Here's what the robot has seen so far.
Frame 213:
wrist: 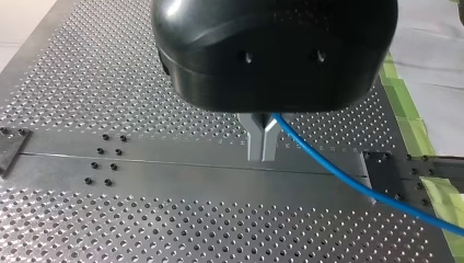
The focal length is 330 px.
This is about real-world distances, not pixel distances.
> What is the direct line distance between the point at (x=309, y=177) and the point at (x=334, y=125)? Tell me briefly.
Straight line: 5.3 in.
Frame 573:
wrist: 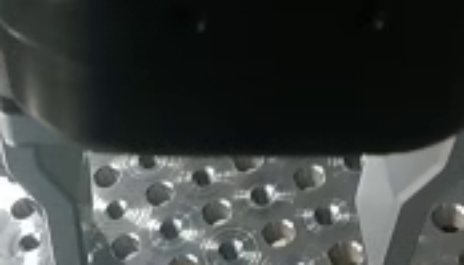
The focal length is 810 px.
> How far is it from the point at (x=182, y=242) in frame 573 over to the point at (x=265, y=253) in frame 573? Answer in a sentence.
It comes to 1.0 in.
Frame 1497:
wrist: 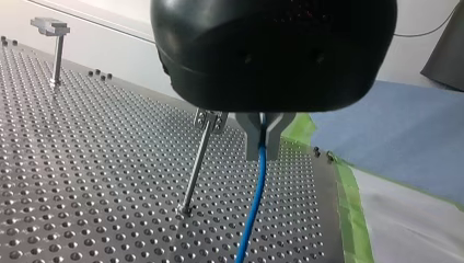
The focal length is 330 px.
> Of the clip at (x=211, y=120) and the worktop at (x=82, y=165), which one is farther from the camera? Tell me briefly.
Farther: the worktop
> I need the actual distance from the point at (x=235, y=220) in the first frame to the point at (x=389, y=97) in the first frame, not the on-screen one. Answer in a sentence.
It's about 16.8 in.
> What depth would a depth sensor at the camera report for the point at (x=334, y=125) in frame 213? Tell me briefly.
Looks like 24.6 in.
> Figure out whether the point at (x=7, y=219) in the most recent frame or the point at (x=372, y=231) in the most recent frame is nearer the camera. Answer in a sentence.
The closer one is the point at (x=7, y=219) in the most recent frame.
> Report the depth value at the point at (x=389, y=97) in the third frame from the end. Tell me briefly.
Around 27.1 in.
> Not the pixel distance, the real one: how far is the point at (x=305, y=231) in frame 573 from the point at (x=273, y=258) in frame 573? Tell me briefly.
Estimated: 0.5 in.
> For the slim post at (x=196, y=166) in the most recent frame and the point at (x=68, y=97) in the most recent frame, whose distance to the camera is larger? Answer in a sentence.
The point at (x=68, y=97) in the most recent frame is the farther one.
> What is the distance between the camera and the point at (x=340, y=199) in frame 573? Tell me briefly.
Depth: 9.0 in.
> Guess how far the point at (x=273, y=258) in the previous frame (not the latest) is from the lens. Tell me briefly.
Approximately 8.6 in.
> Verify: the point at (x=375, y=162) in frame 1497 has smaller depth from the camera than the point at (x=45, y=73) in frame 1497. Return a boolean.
false
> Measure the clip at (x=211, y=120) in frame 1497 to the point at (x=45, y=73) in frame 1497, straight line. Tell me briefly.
roughly 19.0 in
